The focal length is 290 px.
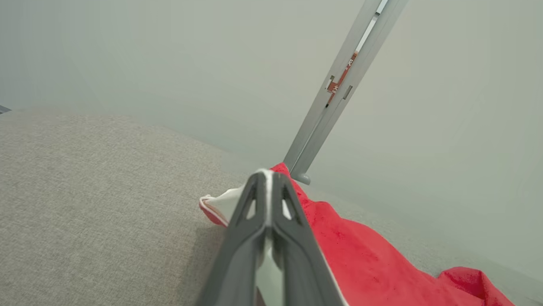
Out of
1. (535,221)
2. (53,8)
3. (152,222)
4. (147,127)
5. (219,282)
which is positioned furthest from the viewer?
(535,221)

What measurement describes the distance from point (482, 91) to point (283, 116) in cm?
46.9

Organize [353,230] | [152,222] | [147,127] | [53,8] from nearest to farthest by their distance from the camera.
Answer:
[152,222]
[353,230]
[147,127]
[53,8]

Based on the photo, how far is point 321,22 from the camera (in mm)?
649

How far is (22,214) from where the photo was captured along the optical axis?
0.22 m

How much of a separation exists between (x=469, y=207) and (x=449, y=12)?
52.6cm

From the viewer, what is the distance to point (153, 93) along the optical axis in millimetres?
732

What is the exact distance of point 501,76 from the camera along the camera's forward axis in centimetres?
67.6

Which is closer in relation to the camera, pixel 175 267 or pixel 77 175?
pixel 175 267

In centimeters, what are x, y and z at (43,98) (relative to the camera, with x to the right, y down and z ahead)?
(-61.8, -14.9, 75.0)

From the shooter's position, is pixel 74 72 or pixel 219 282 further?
pixel 74 72

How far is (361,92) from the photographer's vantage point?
0.71m

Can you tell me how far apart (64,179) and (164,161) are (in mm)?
114

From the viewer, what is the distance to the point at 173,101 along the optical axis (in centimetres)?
73.8

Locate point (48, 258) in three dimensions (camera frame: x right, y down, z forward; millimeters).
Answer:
(-166, 79, 200)

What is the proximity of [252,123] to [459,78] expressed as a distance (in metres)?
0.50

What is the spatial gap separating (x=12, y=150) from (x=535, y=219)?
3.885ft

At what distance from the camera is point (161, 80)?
2.353ft

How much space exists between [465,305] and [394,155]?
497 mm

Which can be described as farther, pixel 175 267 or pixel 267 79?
pixel 267 79

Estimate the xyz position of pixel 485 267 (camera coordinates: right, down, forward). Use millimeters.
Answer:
(378, 201, 503)

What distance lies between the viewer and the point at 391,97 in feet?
2.32

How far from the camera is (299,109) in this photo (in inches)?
28.83
